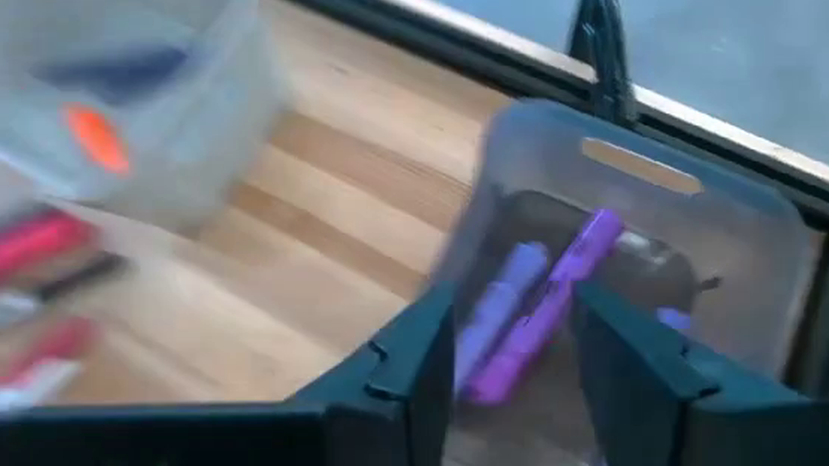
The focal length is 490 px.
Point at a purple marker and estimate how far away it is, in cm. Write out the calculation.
Location: (490, 386)
Edges: (480, 402), (615, 215)
Size in pixels = sqrt((615 - 480)^2 + (402 - 215)^2) = 231 px
Actual size: about 12.1 cm
Distance = focal length * actual size / size in pixels = 490 * 12.1 / 231 = 25.7 cm
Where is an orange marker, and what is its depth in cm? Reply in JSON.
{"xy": [93, 130], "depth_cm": 29.8}
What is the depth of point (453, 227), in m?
0.281
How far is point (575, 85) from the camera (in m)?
0.293
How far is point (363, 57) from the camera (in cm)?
31.9
